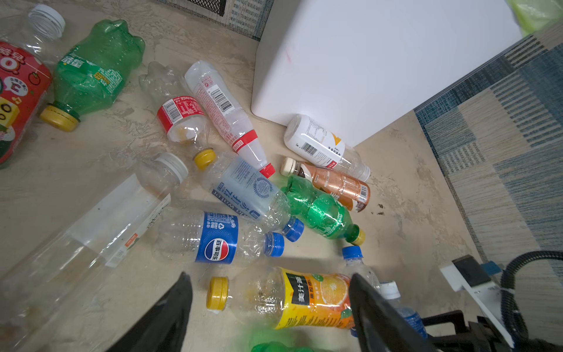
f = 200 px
Query: how far away is pixel (475, 98) from the orange-label bottle at (305, 301)
Result: approximately 823 mm
Query: how far away is pixel (496, 213) from pixel (160, 144)
Result: approximately 871 mm
Query: how far away is pixel (209, 217) from pixel (210, 45)
Result: approximately 366 mm
Query: how far away is pixel (434, 24) from pixel (106, 84)
Result: approximately 412 mm
Query: Guess how far the orange-label bottle at (305, 301) is from the lens.
Result: approximately 231 mm
